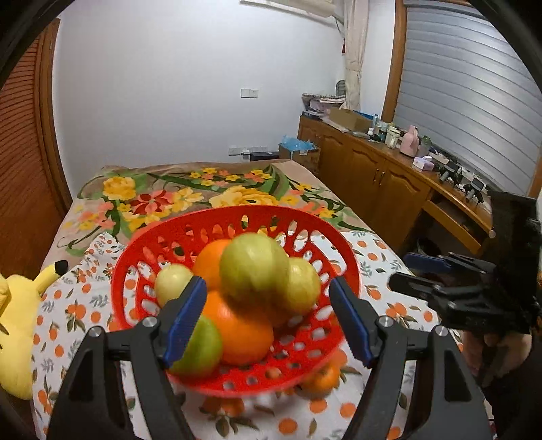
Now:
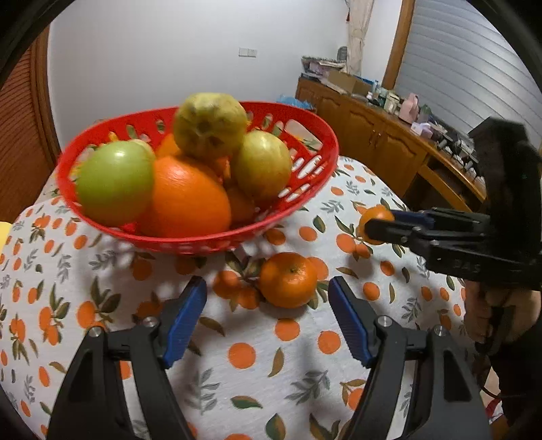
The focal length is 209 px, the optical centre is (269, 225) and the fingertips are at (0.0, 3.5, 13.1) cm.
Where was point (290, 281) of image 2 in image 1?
[320, 381]
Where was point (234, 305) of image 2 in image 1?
[279, 394]
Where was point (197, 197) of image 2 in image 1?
[252, 339]
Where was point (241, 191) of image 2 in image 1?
[277, 308]
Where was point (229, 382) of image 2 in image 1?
out of view
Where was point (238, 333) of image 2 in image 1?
[283, 413]
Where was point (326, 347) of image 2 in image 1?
[345, 414]
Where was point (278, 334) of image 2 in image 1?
[311, 410]
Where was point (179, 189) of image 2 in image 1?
[238, 337]
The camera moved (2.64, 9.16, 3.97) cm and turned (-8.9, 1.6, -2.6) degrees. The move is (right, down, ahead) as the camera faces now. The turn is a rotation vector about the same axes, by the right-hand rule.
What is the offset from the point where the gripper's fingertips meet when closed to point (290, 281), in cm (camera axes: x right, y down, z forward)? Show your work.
In image 1: (320, 381)
Lens distortion: too large to triangulate
Estimated depth ≈ 14.4 cm
Right of the camera ≈ 1.5 cm
Down from the camera ≈ 4.0 cm
From the fingertips = (right, down, depth) - fingertips = (1.5, 4.0, 14.4) - (0.0, 3.5, 13.1) = (1.5, 0.5, 1.3) cm
If I closed now, would that point be between the fingertips? maybe
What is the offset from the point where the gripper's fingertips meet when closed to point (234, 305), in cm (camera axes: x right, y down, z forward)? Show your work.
In image 1: (279, 394)
Lens distortion: too large to triangulate
Estimated depth ≈ 15.9 cm
Right of the camera ≈ -2.8 cm
Down from the camera ≈ 6.5 cm
From the fingertips = (right, down, depth) - fingertips = (-2.8, 6.5, 15.9) - (0.0, 3.5, 13.1) = (-2.8, 3.0, 2.8) cm
If I closed now, would that point be between the fingertips? no
